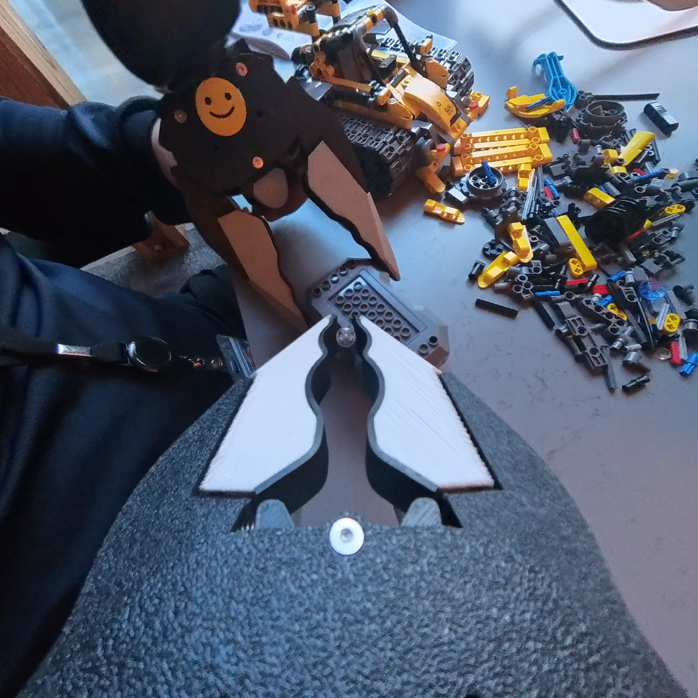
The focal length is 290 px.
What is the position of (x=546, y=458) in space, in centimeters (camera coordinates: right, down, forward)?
(12.6, 7.0, 18.7)

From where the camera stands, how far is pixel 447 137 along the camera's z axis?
26.0 centimetres

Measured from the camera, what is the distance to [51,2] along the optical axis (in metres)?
2.385

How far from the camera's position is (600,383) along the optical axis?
20.0 cm

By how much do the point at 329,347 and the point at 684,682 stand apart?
239 millimetres

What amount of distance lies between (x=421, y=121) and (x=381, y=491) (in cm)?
30.1

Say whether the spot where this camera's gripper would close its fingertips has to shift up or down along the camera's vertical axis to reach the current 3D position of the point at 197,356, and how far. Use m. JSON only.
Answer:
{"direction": "down", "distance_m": 0.021}

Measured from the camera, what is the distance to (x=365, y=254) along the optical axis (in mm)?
263

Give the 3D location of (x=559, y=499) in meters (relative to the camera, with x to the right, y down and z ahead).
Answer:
(0.045, 0.032, 0.062)

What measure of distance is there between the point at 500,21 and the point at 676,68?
0.687 ft

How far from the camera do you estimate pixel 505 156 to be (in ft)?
0.928

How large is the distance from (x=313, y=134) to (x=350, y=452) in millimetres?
202

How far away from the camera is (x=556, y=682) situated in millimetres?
37

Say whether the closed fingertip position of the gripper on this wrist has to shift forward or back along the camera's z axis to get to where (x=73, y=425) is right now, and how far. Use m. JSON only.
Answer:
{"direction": "forward", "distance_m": 0.023}

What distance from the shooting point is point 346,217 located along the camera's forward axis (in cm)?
19.3

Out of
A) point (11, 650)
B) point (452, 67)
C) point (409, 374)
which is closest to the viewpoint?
point (409, 374)

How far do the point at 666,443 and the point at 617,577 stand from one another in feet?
0.284

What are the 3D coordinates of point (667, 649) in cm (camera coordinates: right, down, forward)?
(16.1, 15.2, 14.8)

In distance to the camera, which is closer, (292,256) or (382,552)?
(382,552)

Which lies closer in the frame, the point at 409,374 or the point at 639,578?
the point at 409,374

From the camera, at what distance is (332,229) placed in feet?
0.918

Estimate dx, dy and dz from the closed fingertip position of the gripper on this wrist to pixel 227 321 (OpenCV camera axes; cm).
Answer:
(-14.4, -1.8, 19.4)

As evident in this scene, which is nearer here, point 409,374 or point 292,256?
point 409,374

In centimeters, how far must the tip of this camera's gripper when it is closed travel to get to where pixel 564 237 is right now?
19.9

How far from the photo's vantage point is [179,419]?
0.222 metres

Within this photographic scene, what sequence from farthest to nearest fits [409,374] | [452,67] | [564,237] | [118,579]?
[452,67] → [564,237] → [409,374] → [118,579]

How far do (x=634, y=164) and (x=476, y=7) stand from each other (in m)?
0.341
